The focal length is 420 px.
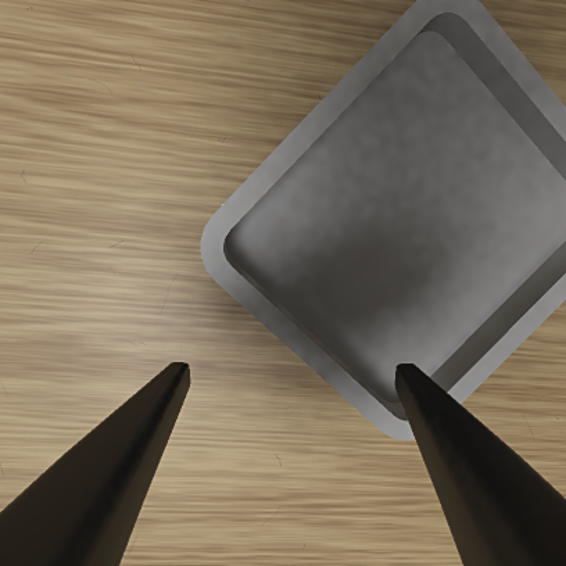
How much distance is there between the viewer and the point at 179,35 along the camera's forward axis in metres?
0.150

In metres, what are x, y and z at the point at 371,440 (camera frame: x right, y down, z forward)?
(0.039, 0.069, 0.185)

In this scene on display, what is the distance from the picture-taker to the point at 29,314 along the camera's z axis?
0.542 ft

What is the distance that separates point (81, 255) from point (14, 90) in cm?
6.3

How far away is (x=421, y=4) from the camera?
13.7cm

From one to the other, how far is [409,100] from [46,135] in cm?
13.7

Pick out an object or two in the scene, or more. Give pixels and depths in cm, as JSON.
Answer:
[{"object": "tray", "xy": [421, 212], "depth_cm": 16.5}]

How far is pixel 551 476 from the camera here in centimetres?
19.6

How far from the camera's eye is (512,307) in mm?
168

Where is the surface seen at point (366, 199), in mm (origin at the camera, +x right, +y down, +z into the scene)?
(33, -33, 163)

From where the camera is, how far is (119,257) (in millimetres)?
163

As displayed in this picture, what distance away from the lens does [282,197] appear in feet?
0.527

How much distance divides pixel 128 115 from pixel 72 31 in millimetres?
34

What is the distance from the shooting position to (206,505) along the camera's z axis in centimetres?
18.5
